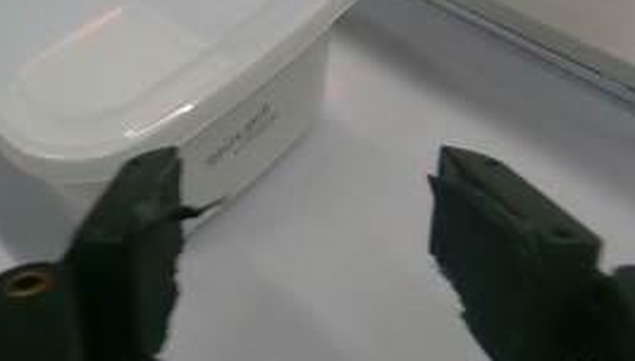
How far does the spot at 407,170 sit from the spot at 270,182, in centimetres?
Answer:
5.0 cm
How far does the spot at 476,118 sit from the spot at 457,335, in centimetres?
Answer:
8.5 cm
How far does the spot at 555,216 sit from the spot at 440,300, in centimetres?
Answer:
9.6 cm
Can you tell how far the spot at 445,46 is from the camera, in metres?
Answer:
0.227 m
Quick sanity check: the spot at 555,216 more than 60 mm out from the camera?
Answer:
yes
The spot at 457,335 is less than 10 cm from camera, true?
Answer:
no
